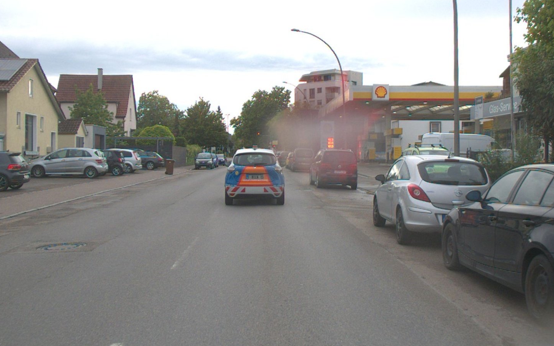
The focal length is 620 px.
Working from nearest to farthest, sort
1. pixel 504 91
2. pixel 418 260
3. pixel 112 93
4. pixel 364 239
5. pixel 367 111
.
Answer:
pixel 418 260 < pixel 364 239 < pixel 504 91 < pixel 367 111 < pixel 112 93

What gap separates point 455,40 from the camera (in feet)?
63.7

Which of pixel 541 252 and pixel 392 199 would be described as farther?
pixel 392 199

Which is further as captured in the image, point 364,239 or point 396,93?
point 396,93

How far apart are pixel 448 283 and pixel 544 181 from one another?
1.61 metres

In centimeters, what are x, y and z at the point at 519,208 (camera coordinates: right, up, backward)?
(246, -35, -634)

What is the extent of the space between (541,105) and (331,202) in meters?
7.00

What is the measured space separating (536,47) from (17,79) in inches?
1100

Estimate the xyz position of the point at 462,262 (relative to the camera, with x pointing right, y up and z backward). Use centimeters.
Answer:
(237, -109, -801)

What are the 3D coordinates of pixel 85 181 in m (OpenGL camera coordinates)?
(-9.48, -0.40, -30.79)

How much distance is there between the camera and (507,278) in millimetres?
6477

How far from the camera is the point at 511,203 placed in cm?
654

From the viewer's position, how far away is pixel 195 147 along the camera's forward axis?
77294 millimetres

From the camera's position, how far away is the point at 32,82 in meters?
36.8

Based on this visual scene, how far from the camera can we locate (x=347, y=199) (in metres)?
20.1

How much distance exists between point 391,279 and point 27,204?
14.2 metres

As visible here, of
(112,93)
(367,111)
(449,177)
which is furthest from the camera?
(112,93)

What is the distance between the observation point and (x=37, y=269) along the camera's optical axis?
27.3ft

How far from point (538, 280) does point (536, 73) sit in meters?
8.82

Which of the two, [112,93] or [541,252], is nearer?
[541,252]

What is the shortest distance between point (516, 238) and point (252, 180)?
36.3ft

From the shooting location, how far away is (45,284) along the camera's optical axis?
7.35 metres

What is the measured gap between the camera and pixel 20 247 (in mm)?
10318
